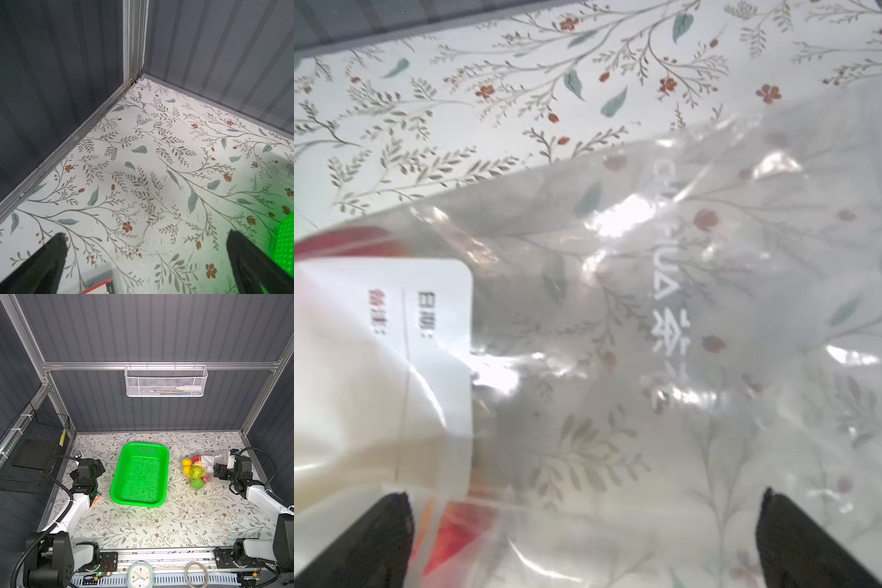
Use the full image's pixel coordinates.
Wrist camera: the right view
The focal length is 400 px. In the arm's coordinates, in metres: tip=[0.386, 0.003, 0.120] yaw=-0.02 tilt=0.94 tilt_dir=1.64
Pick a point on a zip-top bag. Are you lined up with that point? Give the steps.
Zip-top bag: pixel (713, 314)
Where the gripper would land if lowered straight down: (607, 510)
Error right in the picture ≈ 0.062 m
Error up in the picture ≈ 0.090 m
Picture right, in the arm's axes = (cos(yaw), sin(yaw)) = (cos(-0.02), sin(-0.02)) = (1.000, -0.020)
Picture up, in the arm's axes = (-sin(yaw), cos(yaw)) = (0.020, 1.000)
Move = error right × picture right + error up × picture up = 0.062 × (1.000, -0.020) + 0.090 × (0.020, 1.000) = (0.064, 0.089) m
Target = tip + move = (0.386, 0.003) + (0.064, 0.089) = (0.450, 0.092) m
Distance to move = √(0.064² + 0.089²) = 0.110 m
Lined up (within 0.02 m)? 0.110 ≥ 0.02, so no
